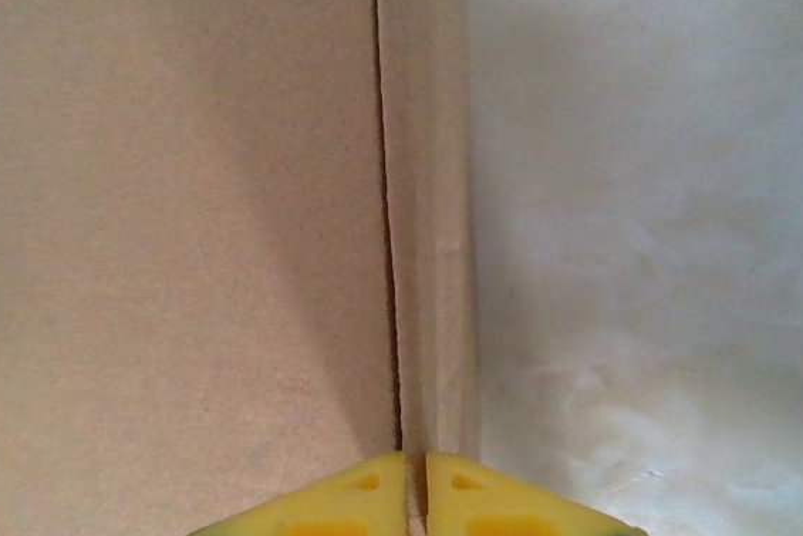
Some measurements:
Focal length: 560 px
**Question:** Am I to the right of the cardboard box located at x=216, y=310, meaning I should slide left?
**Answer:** Yes.

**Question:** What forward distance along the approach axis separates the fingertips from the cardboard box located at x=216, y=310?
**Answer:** Approx. 2.8 cm.

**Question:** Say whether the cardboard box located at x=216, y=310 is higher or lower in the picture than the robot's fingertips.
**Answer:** Higher.

